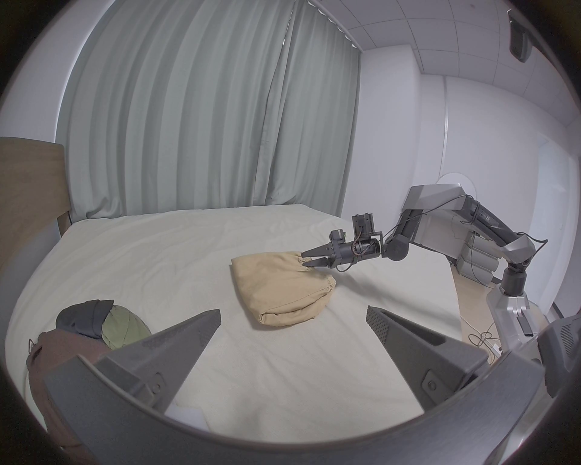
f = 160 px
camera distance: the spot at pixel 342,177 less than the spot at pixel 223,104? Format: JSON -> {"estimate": false}
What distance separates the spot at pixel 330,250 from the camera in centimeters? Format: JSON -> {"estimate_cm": 39.9}
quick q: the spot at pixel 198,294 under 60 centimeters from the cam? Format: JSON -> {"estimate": true}
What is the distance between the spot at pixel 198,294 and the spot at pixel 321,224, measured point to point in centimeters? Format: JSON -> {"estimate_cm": 86.8}
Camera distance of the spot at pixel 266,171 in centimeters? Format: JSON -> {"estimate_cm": 129.2}
